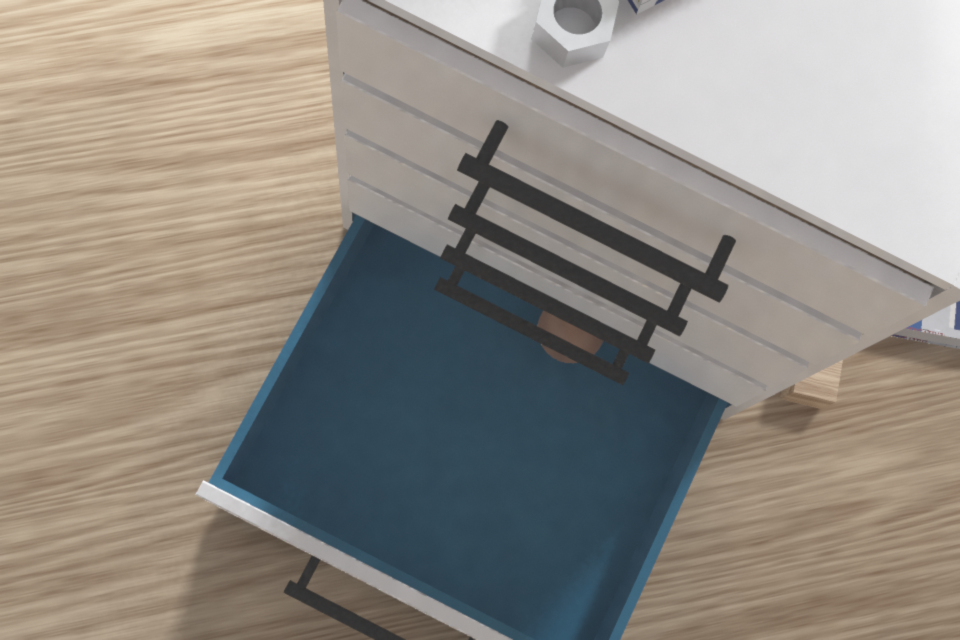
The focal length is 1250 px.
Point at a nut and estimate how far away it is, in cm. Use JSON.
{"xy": [571, 43], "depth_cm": 62.3}
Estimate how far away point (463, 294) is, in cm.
93.8
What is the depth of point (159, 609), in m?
1.010
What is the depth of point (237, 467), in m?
1.010
